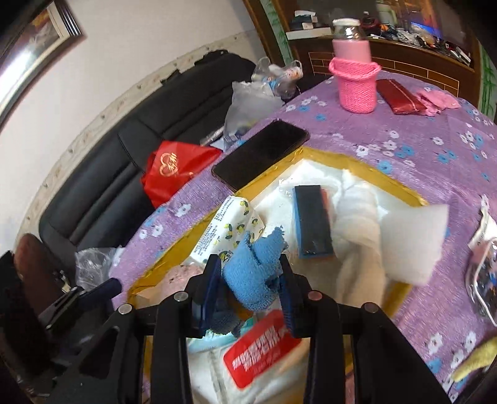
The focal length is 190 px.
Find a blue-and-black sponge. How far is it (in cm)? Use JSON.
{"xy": [312, 223], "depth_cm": 17.3}
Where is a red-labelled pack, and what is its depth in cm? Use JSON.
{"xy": [261, 348], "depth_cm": 11.2}
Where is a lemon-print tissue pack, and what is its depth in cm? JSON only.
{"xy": [227, 230], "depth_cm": 16.8}
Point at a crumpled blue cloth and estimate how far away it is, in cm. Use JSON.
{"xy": [248, 279], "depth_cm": 10.1}
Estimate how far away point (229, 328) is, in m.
0.098
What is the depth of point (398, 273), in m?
0.100
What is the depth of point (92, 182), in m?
0.766
